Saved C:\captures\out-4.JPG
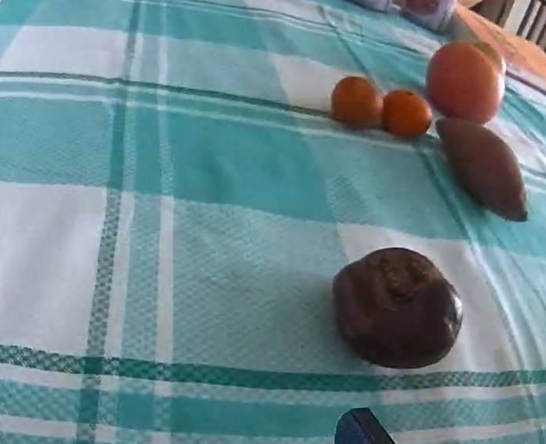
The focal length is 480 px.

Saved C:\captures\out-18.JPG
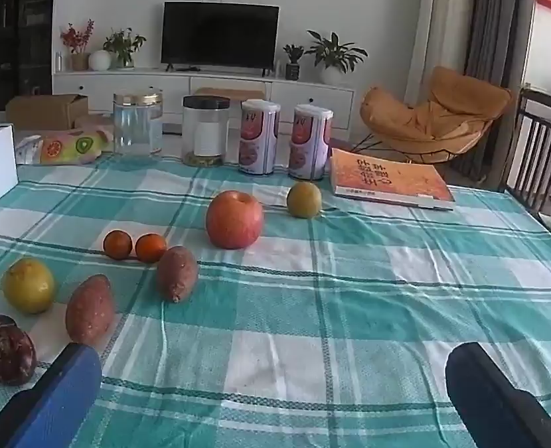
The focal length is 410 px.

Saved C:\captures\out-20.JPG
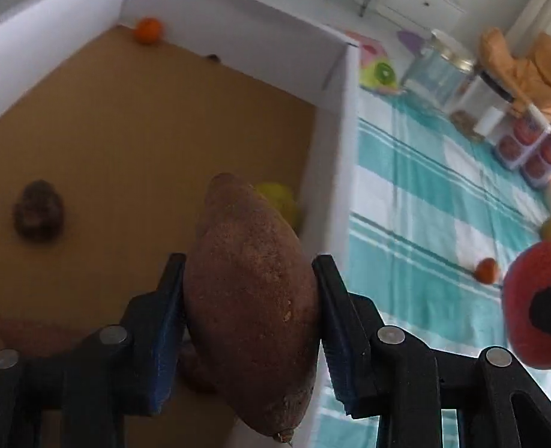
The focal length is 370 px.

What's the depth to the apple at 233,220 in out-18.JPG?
Somewhere near 44.7 centimetres.
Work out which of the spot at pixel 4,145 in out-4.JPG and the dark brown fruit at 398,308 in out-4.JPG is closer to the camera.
The dark brown fruit at 398,308 in out-4.JPG.
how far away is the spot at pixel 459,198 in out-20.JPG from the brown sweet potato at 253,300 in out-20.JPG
Approximately 46.7 centimetres.
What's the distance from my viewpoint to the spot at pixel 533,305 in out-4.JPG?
The spot at pixel 533,305 in out-4.JPG sits about 22.5 centimetres away.
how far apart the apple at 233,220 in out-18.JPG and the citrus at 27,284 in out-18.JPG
Approximately 22.7 centimetres.
